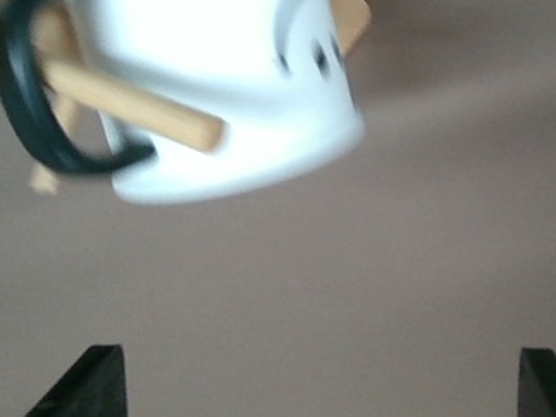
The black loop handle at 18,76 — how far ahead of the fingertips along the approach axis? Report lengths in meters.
0.026 m
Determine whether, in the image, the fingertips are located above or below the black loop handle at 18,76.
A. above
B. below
B
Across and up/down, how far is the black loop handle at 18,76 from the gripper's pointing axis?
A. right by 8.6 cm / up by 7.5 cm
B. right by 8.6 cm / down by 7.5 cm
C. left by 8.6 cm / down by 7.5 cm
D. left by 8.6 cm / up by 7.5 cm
D
